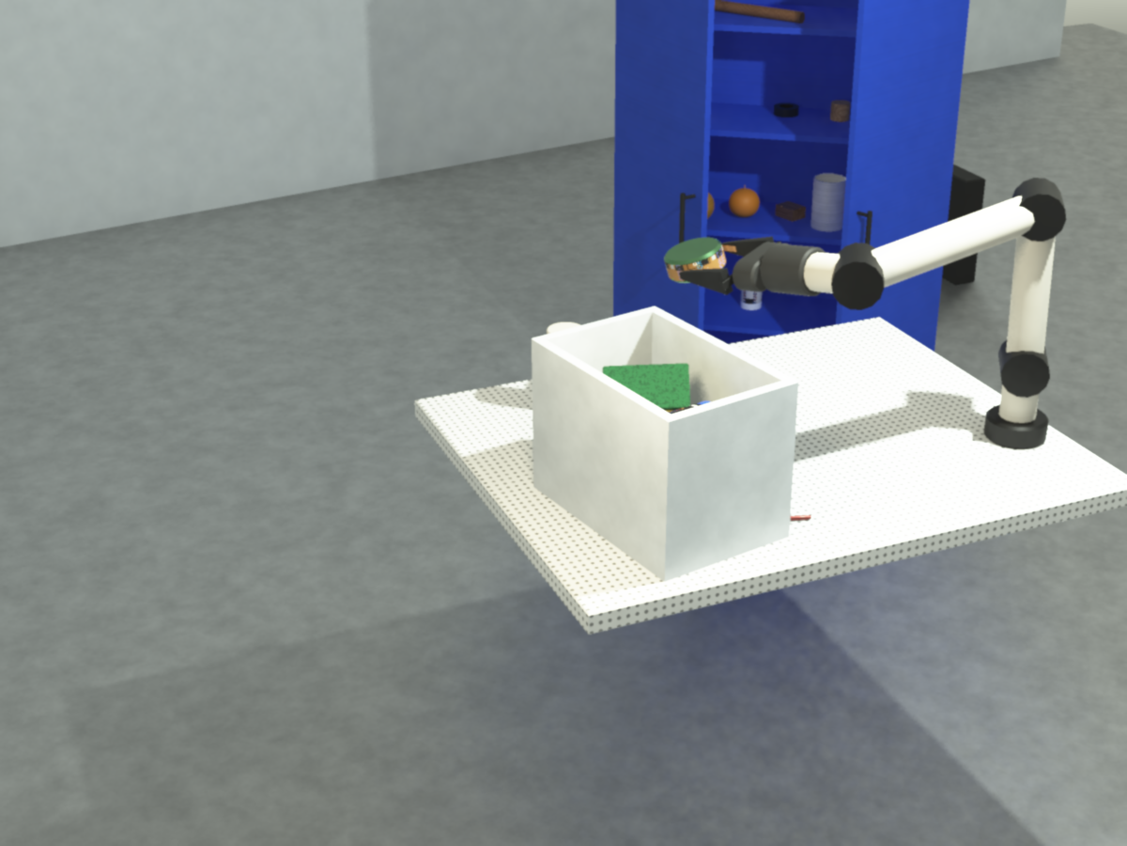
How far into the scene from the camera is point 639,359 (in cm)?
228.6

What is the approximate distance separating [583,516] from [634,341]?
257mm

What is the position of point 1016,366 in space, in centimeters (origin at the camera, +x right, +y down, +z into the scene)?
(63.2, -7.9, 232.7)

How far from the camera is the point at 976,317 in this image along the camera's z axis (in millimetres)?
4604

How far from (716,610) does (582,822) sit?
0.688m

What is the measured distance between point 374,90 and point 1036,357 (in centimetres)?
369.0

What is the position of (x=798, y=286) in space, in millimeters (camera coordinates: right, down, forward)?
(313, -182, 2221)

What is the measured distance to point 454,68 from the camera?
226.07 inches

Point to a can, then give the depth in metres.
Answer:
[694,257], 2.354 metres

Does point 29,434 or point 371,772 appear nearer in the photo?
point 371,772

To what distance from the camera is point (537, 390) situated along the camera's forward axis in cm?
220.6

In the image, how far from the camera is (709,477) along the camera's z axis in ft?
6.668

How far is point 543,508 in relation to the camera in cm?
222.8

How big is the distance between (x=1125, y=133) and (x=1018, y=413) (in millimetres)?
4241

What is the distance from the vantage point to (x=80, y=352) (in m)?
4.413

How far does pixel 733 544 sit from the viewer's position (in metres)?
2.101

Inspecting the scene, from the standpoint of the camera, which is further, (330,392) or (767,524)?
(330,392)

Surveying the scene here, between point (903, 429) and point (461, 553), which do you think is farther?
point (461, 553)
